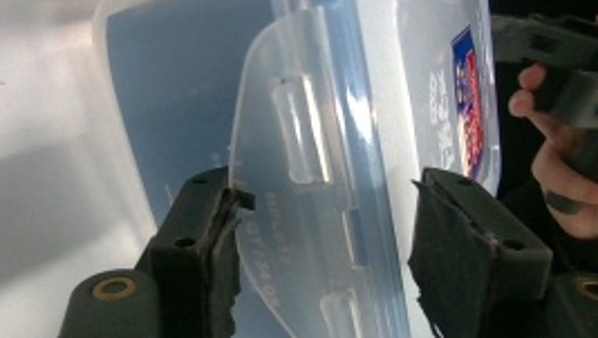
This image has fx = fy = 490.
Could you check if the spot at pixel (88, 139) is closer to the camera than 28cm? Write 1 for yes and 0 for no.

1

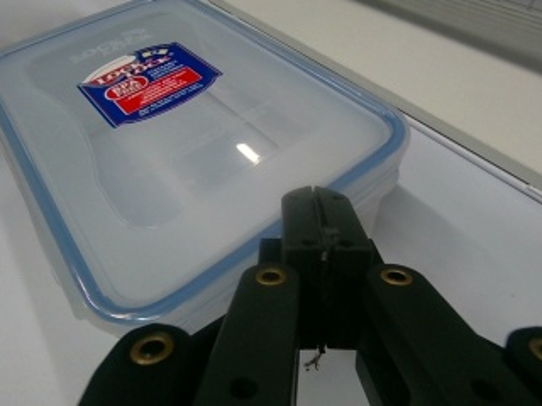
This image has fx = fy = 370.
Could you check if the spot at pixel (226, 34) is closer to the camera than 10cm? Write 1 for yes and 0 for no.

0

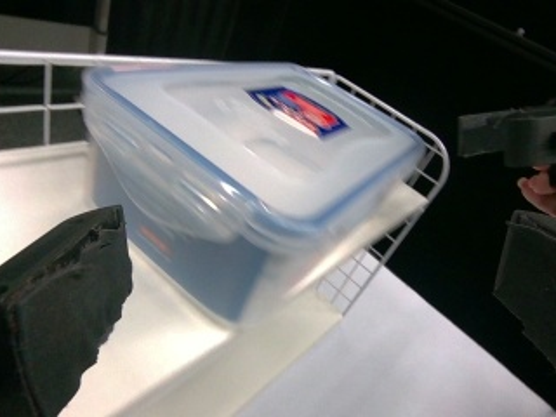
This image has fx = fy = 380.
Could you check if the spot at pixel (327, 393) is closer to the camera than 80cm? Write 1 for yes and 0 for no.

1

